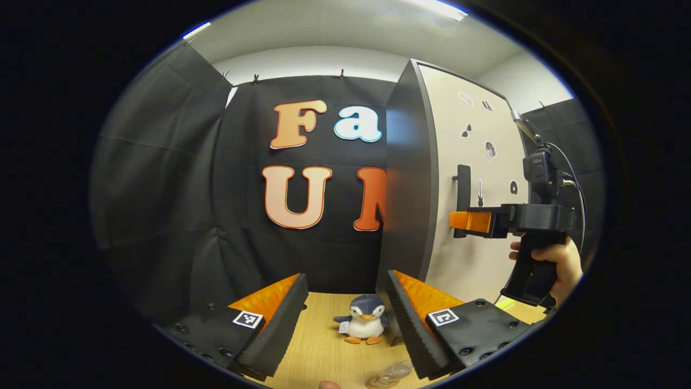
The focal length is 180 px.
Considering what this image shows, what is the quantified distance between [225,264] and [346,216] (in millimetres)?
649

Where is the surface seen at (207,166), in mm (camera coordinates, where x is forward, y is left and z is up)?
(626, 660, 168)

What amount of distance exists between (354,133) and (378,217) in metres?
0.45

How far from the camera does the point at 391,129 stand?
536 millimetres

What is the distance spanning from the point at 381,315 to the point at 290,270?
0.50 m

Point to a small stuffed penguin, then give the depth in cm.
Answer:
[366, 324], 35.6 cm

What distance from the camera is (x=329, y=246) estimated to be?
70.7 centimetres

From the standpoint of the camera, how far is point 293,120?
748 mm

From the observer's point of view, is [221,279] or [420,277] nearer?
[420,277]

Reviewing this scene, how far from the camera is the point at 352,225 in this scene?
27.71 inches

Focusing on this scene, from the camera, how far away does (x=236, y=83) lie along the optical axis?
0.75 meters

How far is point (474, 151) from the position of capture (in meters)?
0.27

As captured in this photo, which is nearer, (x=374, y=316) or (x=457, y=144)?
(x=457, y=144)

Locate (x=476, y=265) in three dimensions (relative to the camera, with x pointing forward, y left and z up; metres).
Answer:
(0.260, -0.286, -0.168)

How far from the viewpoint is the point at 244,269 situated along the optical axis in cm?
69.0

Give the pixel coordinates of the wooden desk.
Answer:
(324,351)

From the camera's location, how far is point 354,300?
0.39 metres

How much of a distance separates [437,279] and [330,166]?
613mm

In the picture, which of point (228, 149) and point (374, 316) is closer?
point (374, 316)
